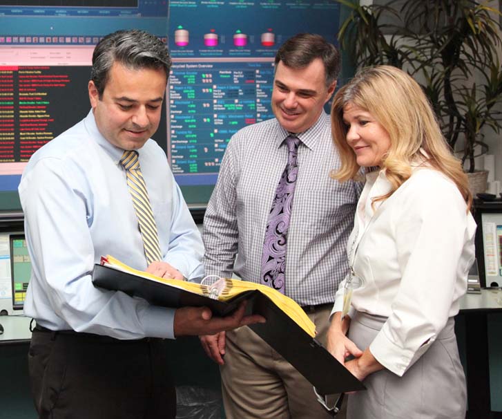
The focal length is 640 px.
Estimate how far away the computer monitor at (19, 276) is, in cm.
288.3
